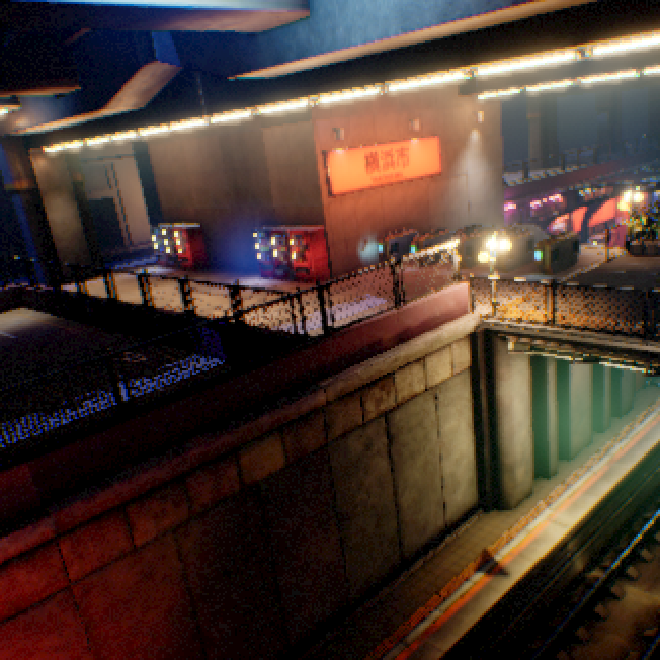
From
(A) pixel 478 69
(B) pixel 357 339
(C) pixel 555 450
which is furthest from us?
(C) pixel 555 450

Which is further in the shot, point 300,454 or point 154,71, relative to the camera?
point 154,71

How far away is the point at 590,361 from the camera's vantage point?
16871 millimetres

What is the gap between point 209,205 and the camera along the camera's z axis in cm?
3038

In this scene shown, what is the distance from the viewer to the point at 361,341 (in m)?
15.5

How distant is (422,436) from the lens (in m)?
17.3

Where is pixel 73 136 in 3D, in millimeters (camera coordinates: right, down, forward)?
(-10054, -7572, 26725)

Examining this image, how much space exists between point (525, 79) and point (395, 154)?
6.19 metres

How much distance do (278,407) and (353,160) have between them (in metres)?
14.4

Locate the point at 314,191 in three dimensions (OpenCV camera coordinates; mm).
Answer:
(-500, -5176, 24906)

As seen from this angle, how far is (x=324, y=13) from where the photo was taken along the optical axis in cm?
1345

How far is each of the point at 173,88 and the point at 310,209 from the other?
6806 millimetres

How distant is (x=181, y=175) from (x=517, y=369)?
64.5 ft

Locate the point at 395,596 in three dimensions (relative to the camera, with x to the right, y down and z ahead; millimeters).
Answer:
(1761, 7018, 16564)

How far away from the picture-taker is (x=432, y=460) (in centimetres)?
1778

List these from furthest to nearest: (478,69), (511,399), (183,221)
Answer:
1. (183,221)
2. (511,399)
3. (478,69)

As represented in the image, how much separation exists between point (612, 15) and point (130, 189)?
1553 inches

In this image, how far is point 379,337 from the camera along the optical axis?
52.3ft

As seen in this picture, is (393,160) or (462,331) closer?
(462,331)

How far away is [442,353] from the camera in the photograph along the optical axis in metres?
17.4

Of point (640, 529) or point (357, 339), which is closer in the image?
point (357, 339)

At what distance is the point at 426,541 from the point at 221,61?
13.7m

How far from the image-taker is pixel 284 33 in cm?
1445
